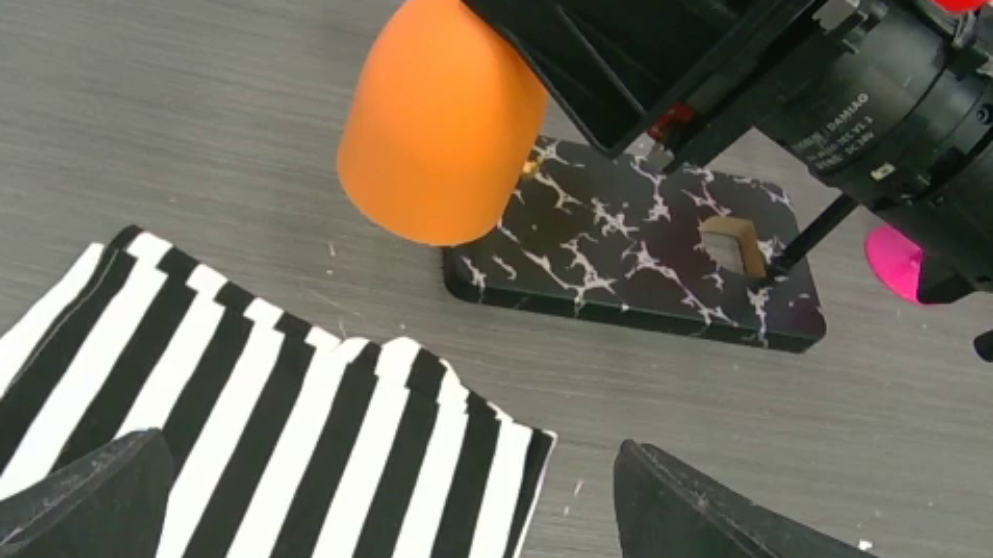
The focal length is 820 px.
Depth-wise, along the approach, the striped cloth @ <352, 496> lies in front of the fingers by 13.0 cm.
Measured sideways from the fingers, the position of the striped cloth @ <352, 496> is 2.4 cm left.
